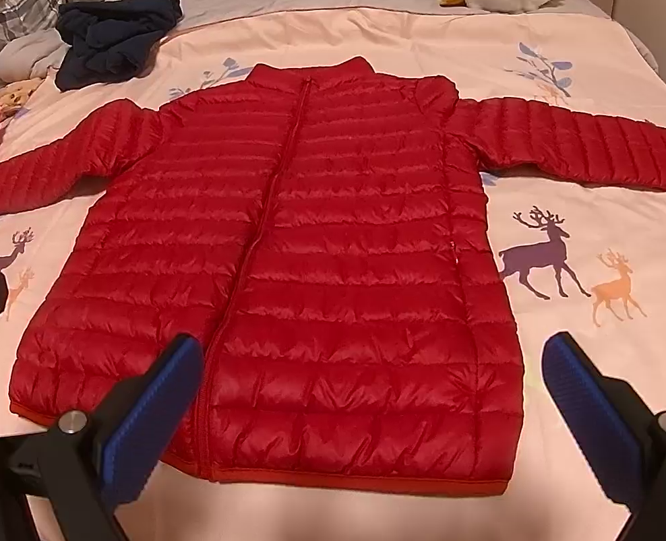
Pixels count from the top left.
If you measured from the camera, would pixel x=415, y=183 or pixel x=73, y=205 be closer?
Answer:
pixel x=415, y=183
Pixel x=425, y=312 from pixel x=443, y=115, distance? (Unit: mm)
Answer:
That's roughly 275 mm.
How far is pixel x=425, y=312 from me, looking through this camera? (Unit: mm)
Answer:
286 mm or so.
